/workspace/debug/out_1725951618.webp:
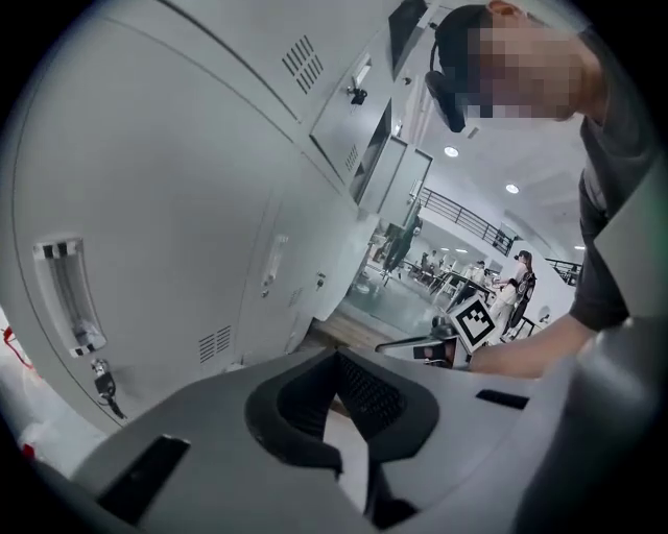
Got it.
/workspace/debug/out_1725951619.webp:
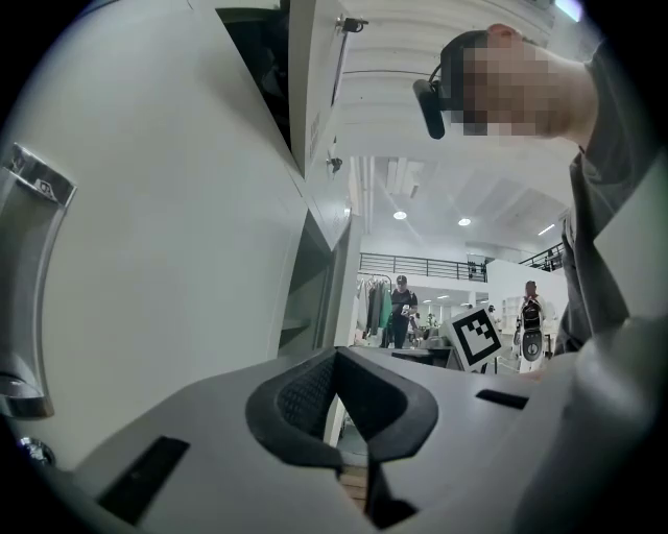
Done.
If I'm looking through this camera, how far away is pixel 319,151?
30.8 centimeters

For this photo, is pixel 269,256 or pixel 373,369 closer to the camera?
pixel 373,369

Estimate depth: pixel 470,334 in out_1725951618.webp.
17.6 centimeters

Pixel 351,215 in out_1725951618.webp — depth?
67.7 centimeters

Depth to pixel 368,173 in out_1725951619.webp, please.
406.5 centimeters

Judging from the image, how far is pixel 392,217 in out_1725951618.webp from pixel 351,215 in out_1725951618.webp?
23.7 centimeters

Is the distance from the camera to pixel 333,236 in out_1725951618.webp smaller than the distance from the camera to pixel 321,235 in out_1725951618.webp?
nope

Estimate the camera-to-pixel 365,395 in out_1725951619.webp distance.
7.1 centimeters

